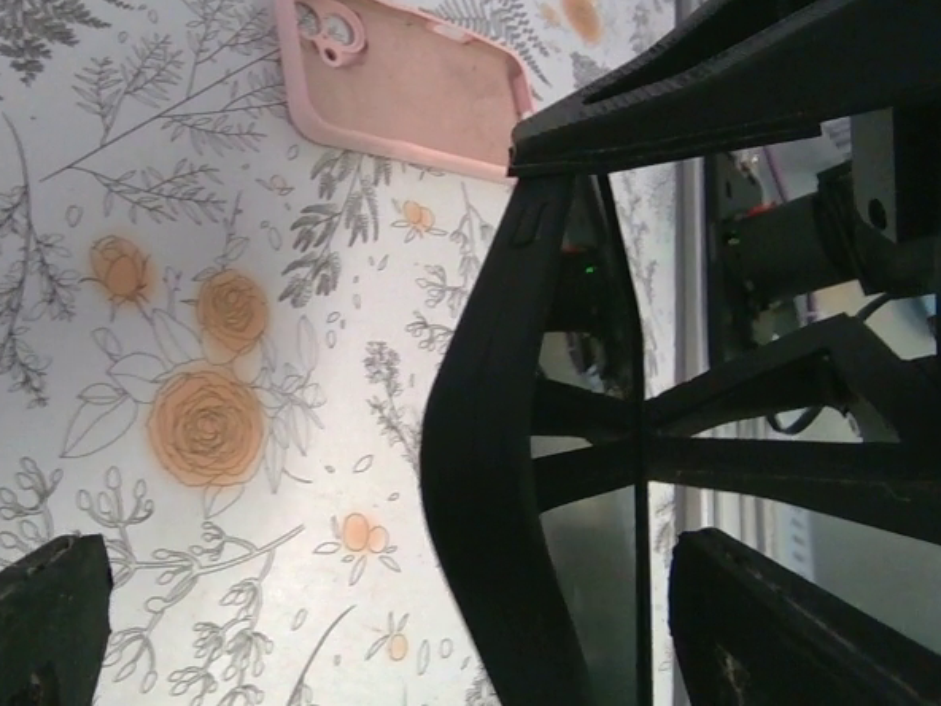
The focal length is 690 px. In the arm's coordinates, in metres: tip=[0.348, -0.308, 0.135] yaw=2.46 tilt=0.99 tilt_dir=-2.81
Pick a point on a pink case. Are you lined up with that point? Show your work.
Pink case: pixel (407, 89)
Where the gripper would land if it went straight down: (387, 571)
Offset right in the picture ≈ 0.106 m
Offset up in the picture ≈ 0.209 m
Picture right, in the arm's axes = (cos(yaw), sin(yaw)) = (cos(2.46), sin(2.46)) = (-0.777, 0.630)
Picture up, in the arm's axes = (-sin(yaw), cos(yaw)) = (-0.630, -0.777)
Move = offset right × picture right + offset up × picture up = 0.106 × (-0.777, 0.630) + 0.209 × (-0.630, -0.777) = (-0.214, -0.096) m
Target = tip + move = (0.348, -0.308) + (-0.214, -0.096) = (0.134, -0.404) m
Length of the move = √((-0.214)² + (-0.096)²) = 0.235 m
Lined up (within 0.02 m)? 0.235 ≥ 0.02, so no
